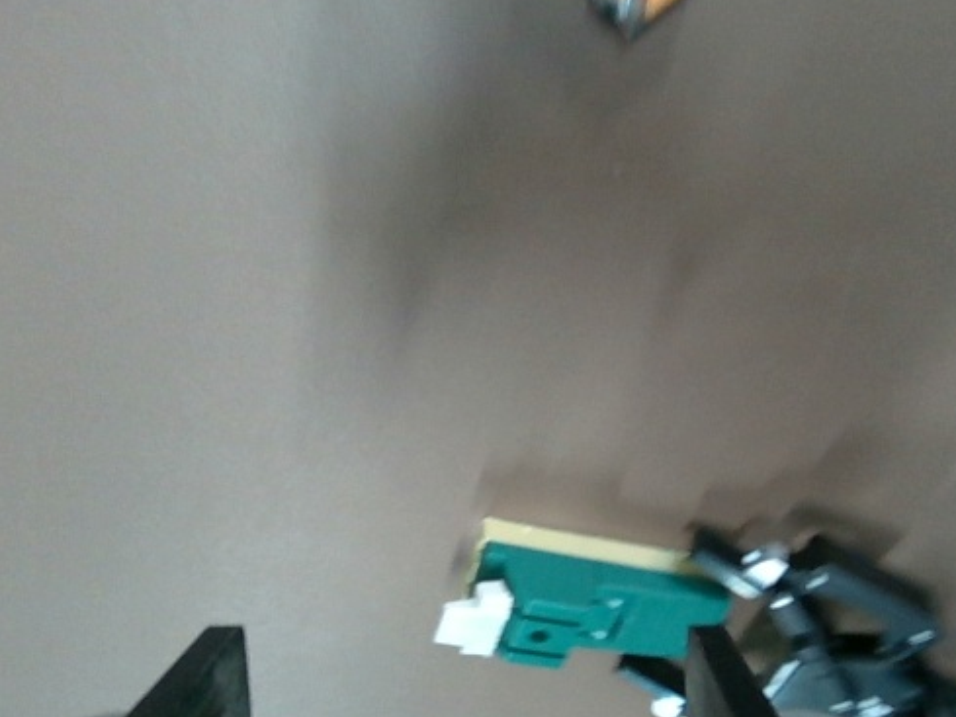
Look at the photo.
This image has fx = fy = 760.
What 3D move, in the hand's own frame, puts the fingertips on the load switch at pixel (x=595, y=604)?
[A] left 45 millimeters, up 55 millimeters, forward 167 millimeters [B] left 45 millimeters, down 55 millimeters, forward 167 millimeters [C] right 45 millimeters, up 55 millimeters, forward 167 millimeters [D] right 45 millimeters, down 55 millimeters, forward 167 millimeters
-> D
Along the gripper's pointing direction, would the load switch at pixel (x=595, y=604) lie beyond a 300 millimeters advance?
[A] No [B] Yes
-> A
